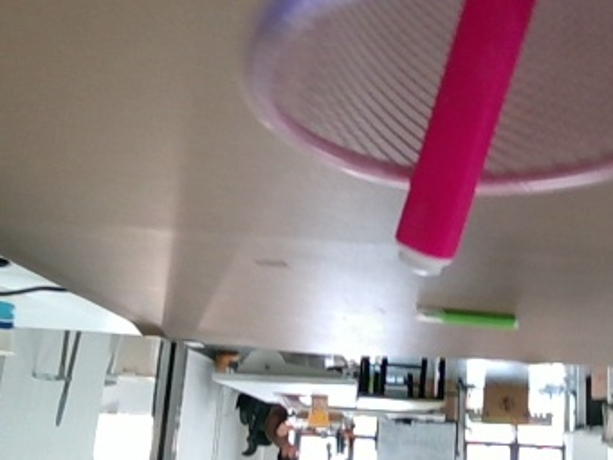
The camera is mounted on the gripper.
farther of pixel (x=345, y=336) and pixel (x=348, y=103) = Pixel (x=345, y=336)
pixel (x=13, y=91) distance to camera = 14.5 inches
farther one between pixel (x=430, y=85) and pixel (x=264, y=145) = Pixel (x=264, y=145)
pixel (x=565, y=13) depth from viewpoint = 7.0 inches
Euclidean distance pixel (x=13, y=91) to pixel (x=264, y=145) = 4.9 inches
distance between pixel (x=201, y=114) and pixel (x=430, y=85) = 7.1 inches
pixel (x=201, y=114) z distance from camera = 14.6 inches
